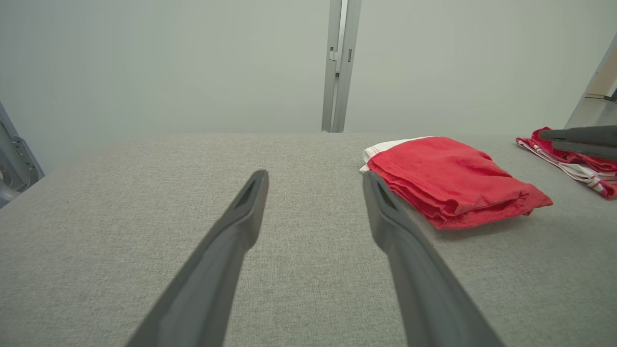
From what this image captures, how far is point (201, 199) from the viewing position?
285 mm

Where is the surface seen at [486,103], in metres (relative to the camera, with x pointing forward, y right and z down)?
(0.823, 0.633, -0.217)

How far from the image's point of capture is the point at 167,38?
63.5 cm

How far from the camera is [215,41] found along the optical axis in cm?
65.0

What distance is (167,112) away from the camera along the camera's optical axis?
0.74 meters

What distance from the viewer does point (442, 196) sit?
24.1 centimetres

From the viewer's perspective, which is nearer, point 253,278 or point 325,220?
point 253,278

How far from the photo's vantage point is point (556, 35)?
71.8 centimetres

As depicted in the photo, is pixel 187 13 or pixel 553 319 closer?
pixel 553 319

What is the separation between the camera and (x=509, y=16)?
2.223 ft

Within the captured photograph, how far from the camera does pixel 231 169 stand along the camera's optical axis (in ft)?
1.12

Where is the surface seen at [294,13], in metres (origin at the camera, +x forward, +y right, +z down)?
(0.635, -0.039, -0.410)

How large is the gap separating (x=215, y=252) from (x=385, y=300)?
184 mm

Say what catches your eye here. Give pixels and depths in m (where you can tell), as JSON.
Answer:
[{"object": "garment", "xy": [448, 178], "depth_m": 0.263}, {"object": "striped cloth", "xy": [574, 163]}]

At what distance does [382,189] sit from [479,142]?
1.684ft

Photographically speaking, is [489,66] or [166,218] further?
[489,66]

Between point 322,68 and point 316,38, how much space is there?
0.09m

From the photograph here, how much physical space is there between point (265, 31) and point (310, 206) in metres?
0.57
